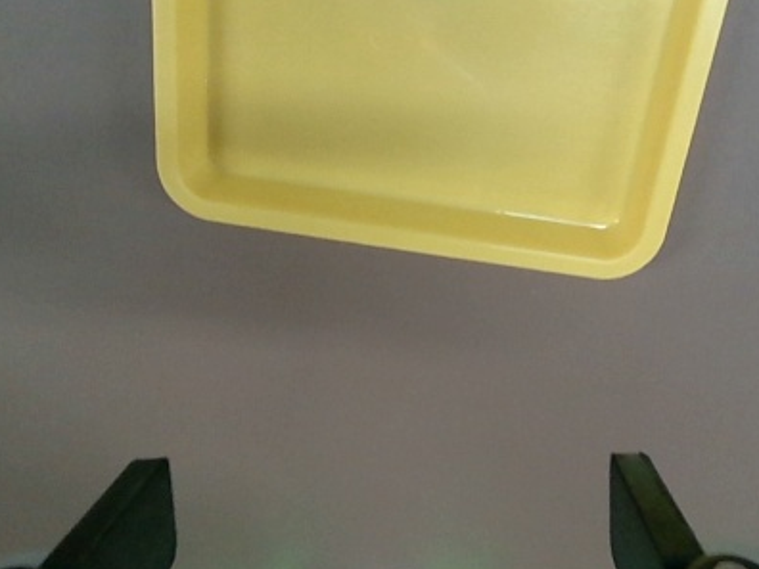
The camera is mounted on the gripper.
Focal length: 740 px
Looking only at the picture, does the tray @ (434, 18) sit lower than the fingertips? no
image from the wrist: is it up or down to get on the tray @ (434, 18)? up
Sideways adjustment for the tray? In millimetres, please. right: 9 mm
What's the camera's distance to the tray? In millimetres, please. ~459 mm
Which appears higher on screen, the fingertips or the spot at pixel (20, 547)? the fingertips
